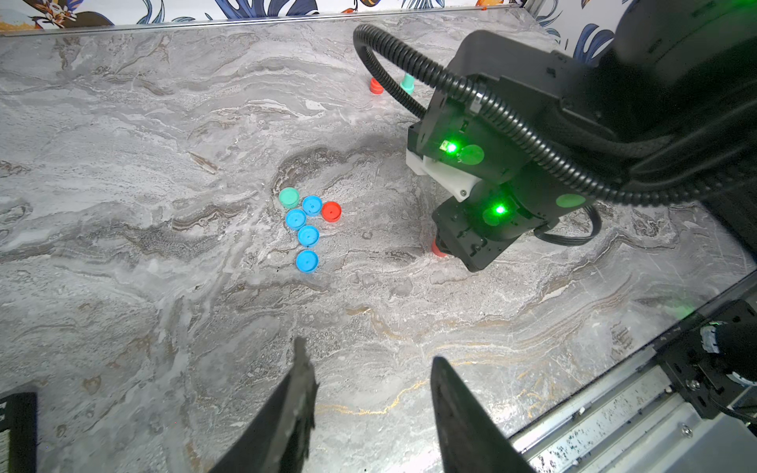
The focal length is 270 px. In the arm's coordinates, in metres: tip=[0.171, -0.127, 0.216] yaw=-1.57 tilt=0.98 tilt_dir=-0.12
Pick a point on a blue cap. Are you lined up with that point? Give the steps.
Blue cap: at (311, 202)
Where the gripper would land if lowered vertically: (339, 376)
Error right in the picture ≈ -0.048 m
Error up in the picture ≈ 0.190 m
Picture right, in the arm's axes = (cos(yaw), sin(yaw)) = (cos(-1.57), sin(-1.57)) = (0.001, -1.000)
Picture up, in the arm's axes = (-sin(yaw), cos(yaw)) = (1.000, 0.001)
Move = error right × picture right + error up × picture up = -0.048 × (0.001, -1.000) + 0.190 × (1.000, 0.001) = (0.190, 0.048) m
Goal = tip + move = (0.171, -0.127) + (0.190, 0.048) = (0.361, -0.079) m
Distance to move = √(0.190² + 0.048²) = 0.196 m
Lined up (within 0.02 m)? 0.196 ≥ 0.02, so no
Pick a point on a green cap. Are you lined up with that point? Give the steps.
Green cap: at (288, 196)
Where the gripper would land if lowered vertically: (339, 376)
Error right in the picture ≈ -0.080 m
Error up in the picture ≈ 0.198 m
Picture right, in the arm's axes = (cos(yaw), sin(yaw)) = (cos(-1.57), sin(-1.57)) = (0.001, -1.000)
Picture up, in the arm's axes = (-sin(yaw), cos(yaw)) = (1.000, 0.001)
Move = error right × picture right + error up × picture up = -0.080 × (0.001, -1.000) + 0.198 × (1.000, 0.001) = (0.198, 0.080) m
Goal = tip + move = (0.171, -0.127) + (0.198, 0.080) = (0.369, -0.047) m
Distance to move = √(0.198² + 0.080²) = 0.214 m
Lined up (within 0.02 m)? 0.214 ≥ 0.02, so no
